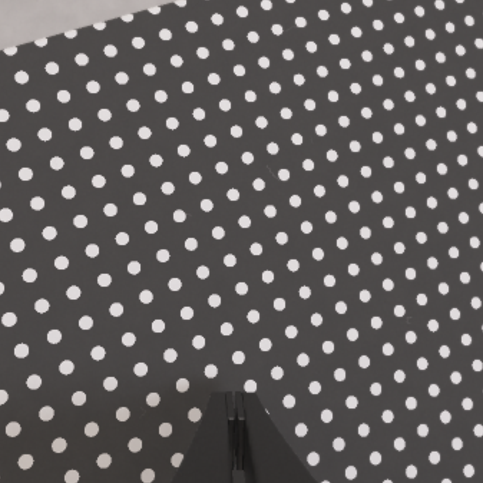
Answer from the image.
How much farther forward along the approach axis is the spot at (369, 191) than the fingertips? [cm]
5.1

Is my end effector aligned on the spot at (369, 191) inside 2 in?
No

